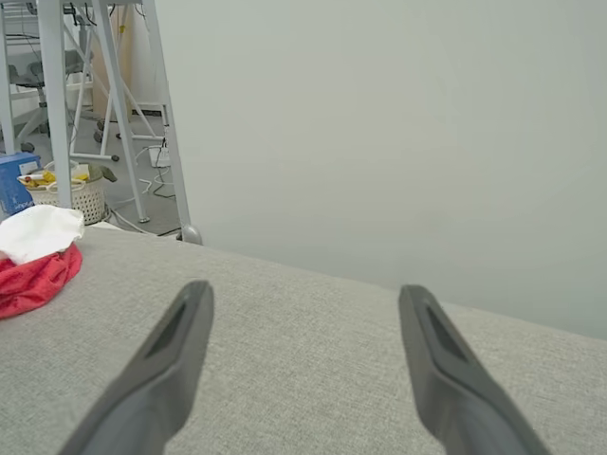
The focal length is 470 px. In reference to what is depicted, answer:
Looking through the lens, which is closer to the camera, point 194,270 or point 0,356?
point 0,356

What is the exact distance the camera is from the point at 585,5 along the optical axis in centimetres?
42.7

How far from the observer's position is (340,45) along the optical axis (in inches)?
22.22

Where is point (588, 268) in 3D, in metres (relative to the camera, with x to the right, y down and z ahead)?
(0.307, 0.045, 0.505)

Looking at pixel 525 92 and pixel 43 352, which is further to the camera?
pixel 525 92

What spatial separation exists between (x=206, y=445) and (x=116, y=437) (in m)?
0.18

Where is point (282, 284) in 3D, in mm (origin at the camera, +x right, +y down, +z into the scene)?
(-18, 50, 403)

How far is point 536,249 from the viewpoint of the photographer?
0.53 m

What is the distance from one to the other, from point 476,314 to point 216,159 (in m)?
0.50

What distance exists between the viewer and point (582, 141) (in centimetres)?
46.7

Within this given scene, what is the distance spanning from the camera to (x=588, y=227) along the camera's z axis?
491mm

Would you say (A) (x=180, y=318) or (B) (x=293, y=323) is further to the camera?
(B) (x=293, y=323)

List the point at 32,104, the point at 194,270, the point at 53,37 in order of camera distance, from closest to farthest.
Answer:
1. the point at 194,270
2. the point at 53,37
3. the point at 32,104

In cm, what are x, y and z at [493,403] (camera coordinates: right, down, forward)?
(3.0, 2.8, 7.4)

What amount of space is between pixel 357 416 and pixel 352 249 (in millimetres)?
426

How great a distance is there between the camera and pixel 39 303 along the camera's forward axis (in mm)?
367

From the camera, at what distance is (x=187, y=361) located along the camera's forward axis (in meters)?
0.09

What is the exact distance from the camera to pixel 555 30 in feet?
1.46

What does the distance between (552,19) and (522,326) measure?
293 mm

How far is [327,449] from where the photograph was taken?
22.7 cm

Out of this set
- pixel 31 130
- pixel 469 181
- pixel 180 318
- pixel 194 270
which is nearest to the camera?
pixel 180 318

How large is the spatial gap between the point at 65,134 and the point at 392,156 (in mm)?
930

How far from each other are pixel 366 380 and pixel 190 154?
1.928 ft
